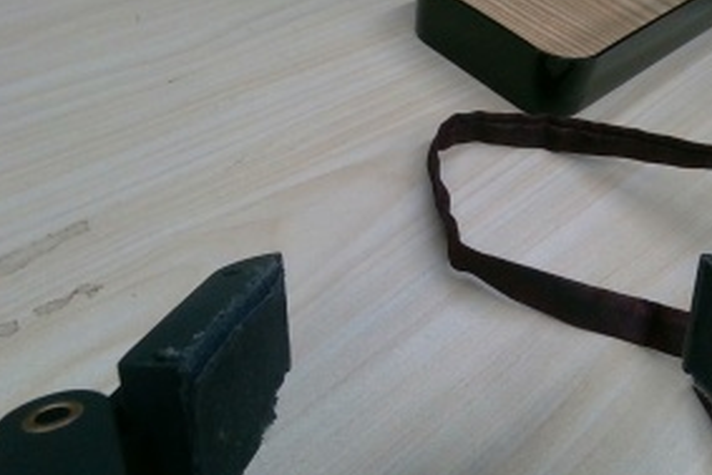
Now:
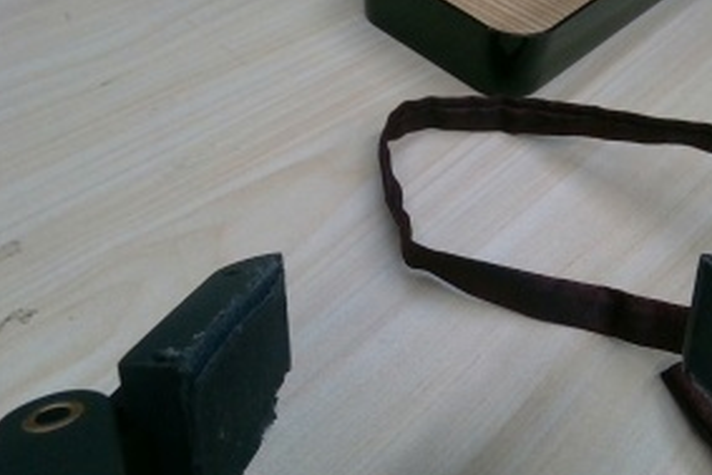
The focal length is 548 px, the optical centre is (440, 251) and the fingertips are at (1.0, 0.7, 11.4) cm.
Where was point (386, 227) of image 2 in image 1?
[433, 229]
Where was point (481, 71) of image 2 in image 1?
[526, 91]
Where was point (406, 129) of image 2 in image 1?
[454, 140]
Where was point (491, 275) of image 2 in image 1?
[534, 280]
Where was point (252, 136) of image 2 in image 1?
[308, 138]
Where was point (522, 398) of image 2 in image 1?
[559, 399]
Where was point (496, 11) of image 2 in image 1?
[542, 36]
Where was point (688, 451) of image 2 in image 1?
out of view
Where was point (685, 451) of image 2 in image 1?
out of view
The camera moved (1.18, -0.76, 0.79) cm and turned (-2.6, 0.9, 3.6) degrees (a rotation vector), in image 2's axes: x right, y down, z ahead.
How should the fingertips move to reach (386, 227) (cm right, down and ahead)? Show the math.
Match in image 1: (433, 229)
Lens distortion: small
With the camera's turn undone = (433, 229) rotated by (2.6, -0.9, -3.6) degrees = (422, 205)
Parallax in x = 422 - 386 = 36 px
Pixels from centre = 422 - 440 = -18 px
Depth = (focal length · move right - pixels from centre · move ahead) / parallax = (548 · 1.18 - (-18) · 0.79) / 36 = (646.64 - (-14.22)) / 36 = 660.86 / 36 = 18.4 cm
Right of the camera = (x - centre x) · depth / focal length = (386 - 440) · 18.4 / 548 = -1.8 cm
Down from the camera = (y - centre y) · depth / focal length = (227 - 251) · 18.4 / 548 = -0.8 cm
Offset = (right, down, depth) - fingertips = (-1.8, -0.8, 18.4) - (1.0, 0.7, 11.4) = (-2.8, -1.5, 7.0) cm
Between the fingers? no
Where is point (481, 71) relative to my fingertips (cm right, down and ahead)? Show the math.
Match in image 1: (526, 91)
Lens distortion: small
With the camera's turn undone = (526, 91) rotated by (2.6, -0.9, -3.6) degrees = (507, 59)
Parallax in x = 507 - 481 = 26 px
Pixels from centre = 507 - 440 = 67 px
Depth = (focal length · move right - pixels from centre · move ahead) / parallax = (548 · 1.18 - 67 · 0.79) / 26 = (646.64 - 52.93) / 26 = 593.71 / 26 = 22.8 cm
Right of the camera = (x - centre x) · depth / focal length = (481 - 440) · 22.8 / 548 = 1.7 cm
Down from the camera = (y - centre y) · depth / focal length = (71 - 251) · 22.8 / 548 = -7.5 cm
Offset = (right, down, depth) - fingertips = (1.7, -7.5, 22.8) - (1.0, 0.7, 11.4) = (0.7, -8.2, 11.4) cm
Between the fingers? no
